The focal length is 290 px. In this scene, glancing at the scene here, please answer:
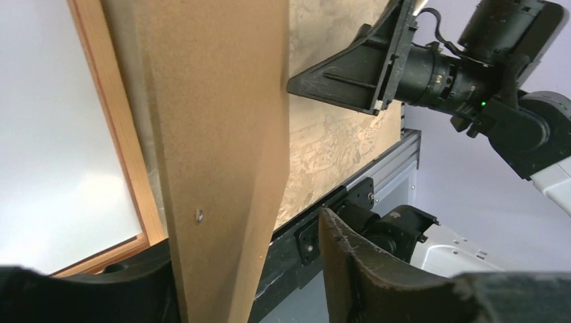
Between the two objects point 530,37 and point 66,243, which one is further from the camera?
point 530,37

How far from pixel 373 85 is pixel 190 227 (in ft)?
0.734

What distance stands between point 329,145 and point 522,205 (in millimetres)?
421

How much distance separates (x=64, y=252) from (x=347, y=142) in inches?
15.04

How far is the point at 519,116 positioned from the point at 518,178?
0.382 metres

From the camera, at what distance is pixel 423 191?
70.5 centimetres

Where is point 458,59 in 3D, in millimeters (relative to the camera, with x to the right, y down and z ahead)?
(167, -104, 284)

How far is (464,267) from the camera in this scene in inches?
14.03

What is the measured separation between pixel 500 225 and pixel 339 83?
1.825 ft

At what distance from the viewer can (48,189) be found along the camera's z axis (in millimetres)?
216

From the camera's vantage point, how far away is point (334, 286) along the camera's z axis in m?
0.083

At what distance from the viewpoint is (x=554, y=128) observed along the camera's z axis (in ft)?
0.811

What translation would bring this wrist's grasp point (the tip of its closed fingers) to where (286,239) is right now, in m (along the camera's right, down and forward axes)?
(0.003, 0.086, 0.275)

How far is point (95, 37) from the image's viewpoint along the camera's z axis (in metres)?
0.207

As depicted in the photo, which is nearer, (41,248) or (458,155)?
(41,248)

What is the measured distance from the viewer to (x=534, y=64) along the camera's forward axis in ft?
0.868

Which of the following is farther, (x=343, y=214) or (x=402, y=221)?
(x=343, y=214)

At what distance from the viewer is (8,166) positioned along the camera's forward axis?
19.8 cm

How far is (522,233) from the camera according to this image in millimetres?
572

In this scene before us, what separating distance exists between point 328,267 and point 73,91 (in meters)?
0.227

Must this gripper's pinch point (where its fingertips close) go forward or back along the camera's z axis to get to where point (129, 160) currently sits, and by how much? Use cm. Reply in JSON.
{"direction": "forward", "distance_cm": 9.4}

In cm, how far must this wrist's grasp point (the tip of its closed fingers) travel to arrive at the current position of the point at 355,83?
16.1

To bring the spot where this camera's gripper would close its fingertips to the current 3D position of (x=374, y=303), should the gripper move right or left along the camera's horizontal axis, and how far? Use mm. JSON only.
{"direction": "right", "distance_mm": 23}

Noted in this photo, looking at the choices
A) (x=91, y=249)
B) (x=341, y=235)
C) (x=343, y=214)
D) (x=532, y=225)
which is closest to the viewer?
(x=341, y=235)

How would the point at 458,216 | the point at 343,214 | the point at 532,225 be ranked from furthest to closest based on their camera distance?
the point at 458,216
the point at 532,225
the point at 343,214

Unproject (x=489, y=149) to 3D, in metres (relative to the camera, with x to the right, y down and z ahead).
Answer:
(0.389, -0.028, 0.558)

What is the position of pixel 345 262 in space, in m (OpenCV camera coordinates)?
(0.015, 0.027, 0.080)
